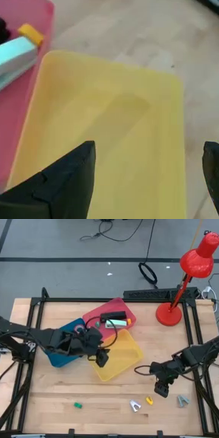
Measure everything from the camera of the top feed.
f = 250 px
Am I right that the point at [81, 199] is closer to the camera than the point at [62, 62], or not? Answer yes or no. yes
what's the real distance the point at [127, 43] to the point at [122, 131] 166 mm
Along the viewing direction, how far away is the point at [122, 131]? 357 mm
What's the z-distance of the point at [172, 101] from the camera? 342 mm
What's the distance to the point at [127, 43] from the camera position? 431 mm
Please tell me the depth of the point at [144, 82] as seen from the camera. 350 mm
